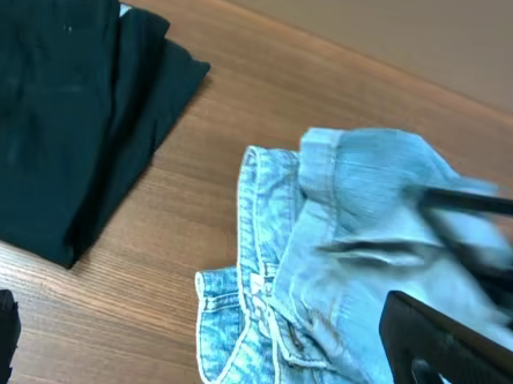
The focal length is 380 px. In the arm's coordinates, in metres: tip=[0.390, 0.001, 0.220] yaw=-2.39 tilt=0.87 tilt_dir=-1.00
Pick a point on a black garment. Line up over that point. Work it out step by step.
Black garment: pixel (13, 93)
Where the gripper would land: (141, 325)
Gap right in the image ≈ -0.124 m
Gap up in the image ≈ 0.182 m
Image right, in the arm's axes = (cos(yaw), sin(yaw)) = (cos(-2.39), sin(-2.39)) = (-0.731, -0.683)
Image up, in the arm's axes = (-sin(yaw), cos(yaw)) = (0.683, -0.731)
Move = gap right * image right + gap up * image up = -0.124 * (-0.731, -0.683) + 0.182 * (0.683, -0.731) = (0.215, -0.048) m
Goal = tip + move = (0.390, 0.001) + (0.215, -0.048) = (0.605, -0.047) m
Length of the move = sqrt(0.215^2 + (-0.048)^2) = 0.220 m
Lined up before moving (within 0.02 m)? 0.220 >= 0.02, so no
